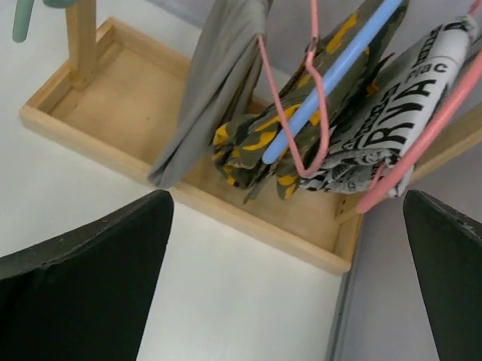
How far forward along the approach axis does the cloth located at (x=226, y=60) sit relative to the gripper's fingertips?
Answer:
0.26 m.
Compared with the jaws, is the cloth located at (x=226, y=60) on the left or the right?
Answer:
Left.
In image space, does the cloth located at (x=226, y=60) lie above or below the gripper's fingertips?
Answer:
Above.
